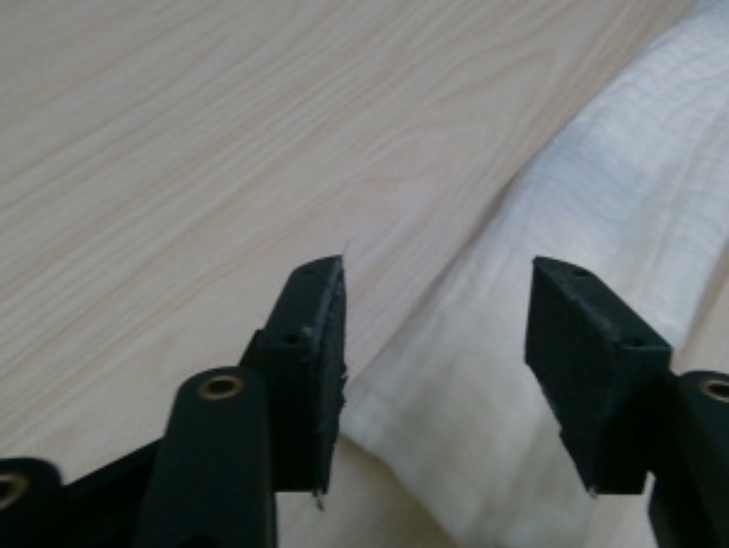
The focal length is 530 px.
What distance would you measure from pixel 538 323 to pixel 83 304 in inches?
6.22

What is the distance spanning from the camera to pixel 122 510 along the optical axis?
66 millimetres

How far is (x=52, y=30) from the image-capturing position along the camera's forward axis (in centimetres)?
28.3

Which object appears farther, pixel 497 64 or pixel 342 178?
pixel 497 64

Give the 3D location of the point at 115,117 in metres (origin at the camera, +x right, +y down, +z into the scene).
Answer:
(-0.112, -0.070, 0.240)

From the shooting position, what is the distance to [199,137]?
22.9cm

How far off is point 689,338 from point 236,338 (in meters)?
0.146

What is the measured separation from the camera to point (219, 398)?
2.70 inches

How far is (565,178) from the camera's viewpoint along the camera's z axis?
0.594ft

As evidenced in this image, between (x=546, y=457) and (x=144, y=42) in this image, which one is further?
(x=144, y=42)

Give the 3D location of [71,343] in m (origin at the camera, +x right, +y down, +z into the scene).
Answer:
(-0.097, 0.023, 0.179)

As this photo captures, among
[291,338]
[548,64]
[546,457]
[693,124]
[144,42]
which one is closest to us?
[291,338]

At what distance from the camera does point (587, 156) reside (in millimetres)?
187

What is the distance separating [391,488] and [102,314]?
4.47 inches

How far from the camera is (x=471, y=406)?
138mm

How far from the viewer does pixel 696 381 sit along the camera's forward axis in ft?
0.219

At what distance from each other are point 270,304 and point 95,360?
0.058 m

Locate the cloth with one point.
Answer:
(633, 180)
